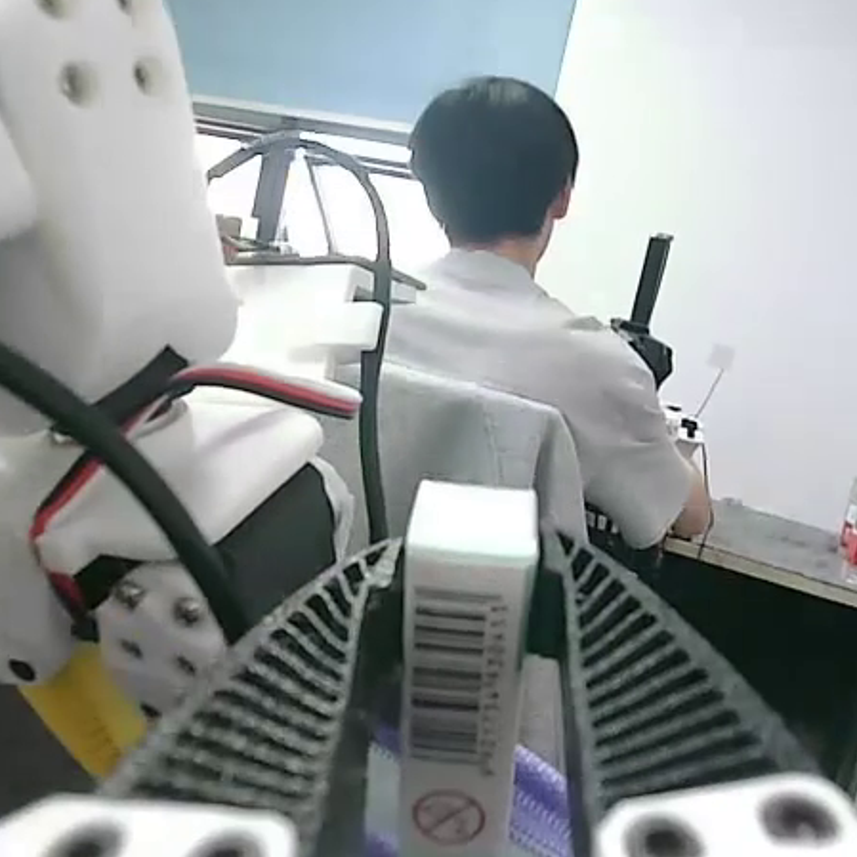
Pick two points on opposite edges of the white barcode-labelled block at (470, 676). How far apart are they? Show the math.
Real size ≈ 1.8 cm
Opposite edges: (403, 675), (520, 678)
Size in the image = √((520 − 403)² + (678 − 675)²) = 117 px
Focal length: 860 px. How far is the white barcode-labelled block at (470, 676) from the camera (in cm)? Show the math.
Distance from the camera = focal length × real size / size in the image = 860 × 1.8 / 117 = 13.2 cm
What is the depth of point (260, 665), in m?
0.100
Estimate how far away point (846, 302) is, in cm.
182.0
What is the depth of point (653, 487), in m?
1.015
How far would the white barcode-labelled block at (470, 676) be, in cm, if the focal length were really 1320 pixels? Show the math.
Distance from the camera = focal length × real size / size in the image = 1320 × 1.8 / 117 = 20.3 cm
